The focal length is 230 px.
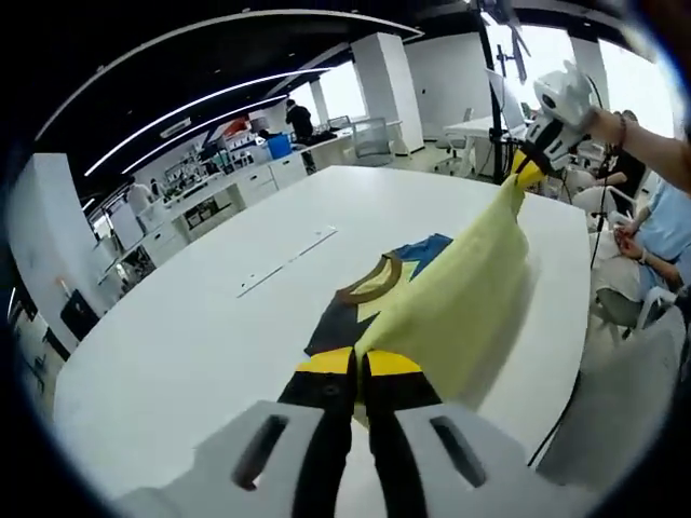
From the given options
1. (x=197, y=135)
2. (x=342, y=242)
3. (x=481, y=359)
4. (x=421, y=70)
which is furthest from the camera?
(x=197, y=135)

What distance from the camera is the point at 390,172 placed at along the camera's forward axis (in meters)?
0.889

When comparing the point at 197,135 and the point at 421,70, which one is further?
the point at 197,135

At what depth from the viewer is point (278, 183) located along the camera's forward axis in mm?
2327

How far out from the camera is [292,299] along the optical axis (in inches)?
15.99

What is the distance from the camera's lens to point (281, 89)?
5.517 metres

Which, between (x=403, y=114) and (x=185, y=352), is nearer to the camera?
(x=185, y=352)

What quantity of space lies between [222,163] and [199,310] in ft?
18.983

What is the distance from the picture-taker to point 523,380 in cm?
18.4

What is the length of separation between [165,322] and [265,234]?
405mm

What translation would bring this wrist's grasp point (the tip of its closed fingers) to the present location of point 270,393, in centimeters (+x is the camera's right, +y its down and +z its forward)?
(-11.4, 14.1, 13.0)

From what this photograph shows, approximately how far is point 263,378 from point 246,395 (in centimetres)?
4.0

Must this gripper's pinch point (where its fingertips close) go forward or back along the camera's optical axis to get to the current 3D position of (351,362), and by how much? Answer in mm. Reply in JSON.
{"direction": "back", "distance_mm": 22}

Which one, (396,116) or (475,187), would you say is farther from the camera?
(396,116)

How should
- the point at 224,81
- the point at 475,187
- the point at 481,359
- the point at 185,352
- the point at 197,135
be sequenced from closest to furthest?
the point at 481,359
the point at 185,352
the point at 475,187
the point at 224,81
the point at 197,135

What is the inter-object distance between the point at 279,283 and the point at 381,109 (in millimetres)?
4779

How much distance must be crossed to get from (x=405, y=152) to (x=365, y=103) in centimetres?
165.2

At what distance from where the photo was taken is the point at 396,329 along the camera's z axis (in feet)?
0.425

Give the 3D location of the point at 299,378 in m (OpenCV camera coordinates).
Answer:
(-0.023, 0.052, 0.083)

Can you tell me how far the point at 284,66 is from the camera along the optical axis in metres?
4.033

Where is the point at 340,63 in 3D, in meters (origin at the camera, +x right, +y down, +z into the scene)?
(-0.394, -5.066, 4.473)

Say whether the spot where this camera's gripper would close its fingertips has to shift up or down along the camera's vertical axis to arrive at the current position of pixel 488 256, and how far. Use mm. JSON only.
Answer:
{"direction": "up", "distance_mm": 48}

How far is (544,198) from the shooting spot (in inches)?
19.07

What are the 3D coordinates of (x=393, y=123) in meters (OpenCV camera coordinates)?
(0.619, -2.118, 3.243)

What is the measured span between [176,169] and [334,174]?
246.24 inches

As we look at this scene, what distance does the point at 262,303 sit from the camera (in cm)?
41.1

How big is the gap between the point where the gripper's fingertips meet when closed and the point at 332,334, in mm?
206
